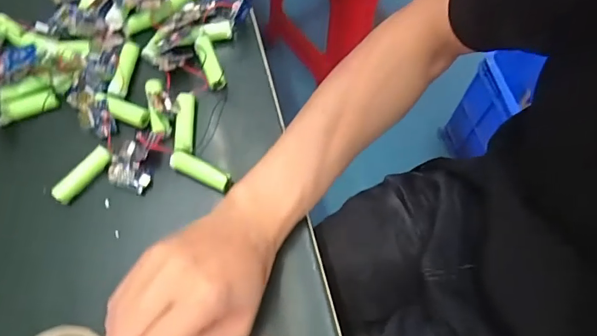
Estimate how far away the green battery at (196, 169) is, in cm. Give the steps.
Edges: (170, 156), (229, 185)
True size ≈ 5.2 cm
Size in the image = √((229 − 170)² + (185 − 156)²) = 66 px
Focal length ≈ 440 px
Depth = focal length × true size ÷ size in the image = 440 × 5.2 ÷ 66 = 34.7 cm
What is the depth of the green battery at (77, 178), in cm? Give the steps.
Edges: (55, 200), (108, 151)
True size ≈ 5.7 cm
Size in the image = √((108 − 55)² + (200 − 151)²) = 72 px
Depth = focal length × true size ÷ size in the image = 440 × 5.7 ÷ 72 = 34.8 cm
